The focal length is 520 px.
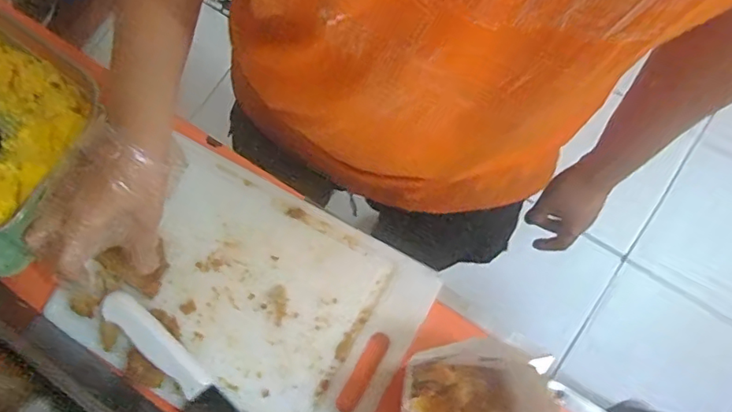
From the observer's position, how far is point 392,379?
50.9 cm

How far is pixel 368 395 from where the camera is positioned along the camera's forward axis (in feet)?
1.654

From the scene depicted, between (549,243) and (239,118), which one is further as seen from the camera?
(549,243)

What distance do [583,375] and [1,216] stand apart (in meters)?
0.856

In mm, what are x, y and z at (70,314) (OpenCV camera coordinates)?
(-314, 116, 518)

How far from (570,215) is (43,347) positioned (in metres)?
0.614

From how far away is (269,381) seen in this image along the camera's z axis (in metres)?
0.498

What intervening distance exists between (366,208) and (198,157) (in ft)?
1.043

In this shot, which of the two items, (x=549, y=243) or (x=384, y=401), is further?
(x=549, y=243)

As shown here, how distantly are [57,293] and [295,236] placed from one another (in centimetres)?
26.2

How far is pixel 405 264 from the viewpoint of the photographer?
53.9 cm

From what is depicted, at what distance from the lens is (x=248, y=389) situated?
49.5 cm

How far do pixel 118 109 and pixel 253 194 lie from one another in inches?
7.38

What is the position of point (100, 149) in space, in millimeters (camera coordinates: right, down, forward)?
(-211, -45, 397)

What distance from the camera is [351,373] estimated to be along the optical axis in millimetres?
508

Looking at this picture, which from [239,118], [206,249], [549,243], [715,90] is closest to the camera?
[715,90]

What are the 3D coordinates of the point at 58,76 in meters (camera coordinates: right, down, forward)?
(-0.340, -0.142, 0.554)

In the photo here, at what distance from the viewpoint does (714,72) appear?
0.469 m

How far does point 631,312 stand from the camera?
3.118ft

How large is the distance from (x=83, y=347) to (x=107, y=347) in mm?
29

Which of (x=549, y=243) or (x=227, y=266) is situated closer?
(x=227, y=266)

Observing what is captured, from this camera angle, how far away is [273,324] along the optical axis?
1.693ft

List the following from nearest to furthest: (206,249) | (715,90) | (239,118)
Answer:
(715,90), (206,249), (239,118)
